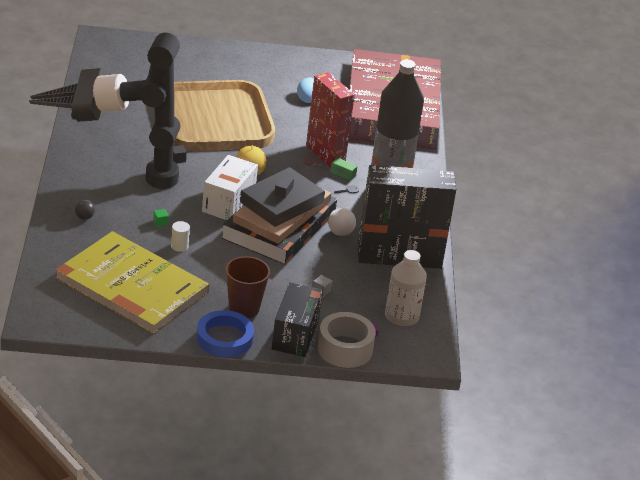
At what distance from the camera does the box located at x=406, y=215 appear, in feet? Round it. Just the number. 11
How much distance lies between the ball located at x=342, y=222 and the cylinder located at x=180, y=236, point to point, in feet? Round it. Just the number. 1
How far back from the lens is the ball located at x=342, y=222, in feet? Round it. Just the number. 12
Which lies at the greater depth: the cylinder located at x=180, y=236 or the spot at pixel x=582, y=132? spot at pixel x=582, y=132
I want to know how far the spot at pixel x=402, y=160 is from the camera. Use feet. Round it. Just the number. 12
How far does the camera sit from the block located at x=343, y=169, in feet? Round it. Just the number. 12
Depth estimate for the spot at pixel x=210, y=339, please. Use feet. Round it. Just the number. 11
